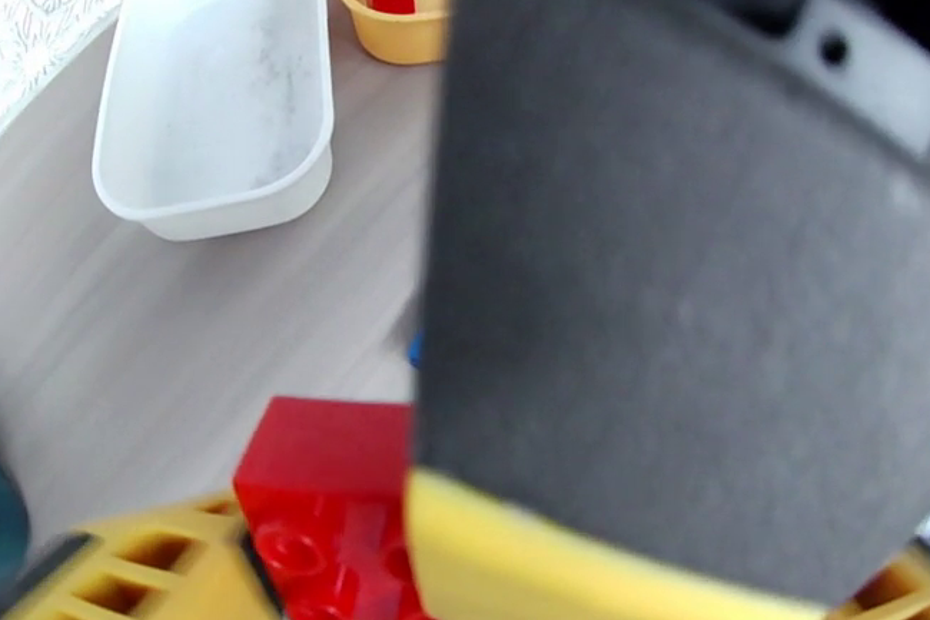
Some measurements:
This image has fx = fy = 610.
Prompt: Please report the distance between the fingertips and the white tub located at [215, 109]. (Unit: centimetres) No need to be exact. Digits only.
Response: 40

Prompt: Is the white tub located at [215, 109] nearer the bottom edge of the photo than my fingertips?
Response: No.

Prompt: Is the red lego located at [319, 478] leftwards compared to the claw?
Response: Yes.

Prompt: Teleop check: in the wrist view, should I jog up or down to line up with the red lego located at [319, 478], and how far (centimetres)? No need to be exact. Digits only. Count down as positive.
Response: -3

